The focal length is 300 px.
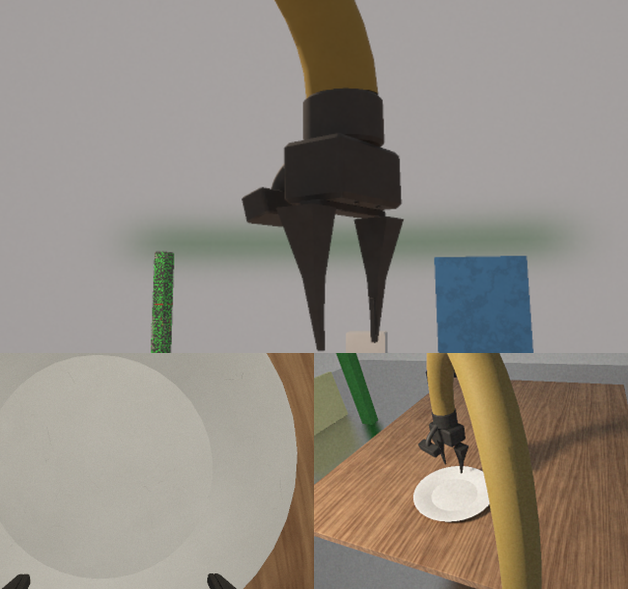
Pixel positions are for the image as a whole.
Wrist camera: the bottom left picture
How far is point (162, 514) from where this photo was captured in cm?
19.5

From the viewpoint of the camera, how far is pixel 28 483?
0.587ft

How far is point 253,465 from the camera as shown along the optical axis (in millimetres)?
188

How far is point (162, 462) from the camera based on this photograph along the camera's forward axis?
0.188 metres

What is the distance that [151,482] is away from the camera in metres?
0.190

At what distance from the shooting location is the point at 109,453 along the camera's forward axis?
18.2 cm

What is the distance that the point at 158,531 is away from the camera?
197mm

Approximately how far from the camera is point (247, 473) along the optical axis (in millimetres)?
189

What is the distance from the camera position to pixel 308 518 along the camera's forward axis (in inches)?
8.53
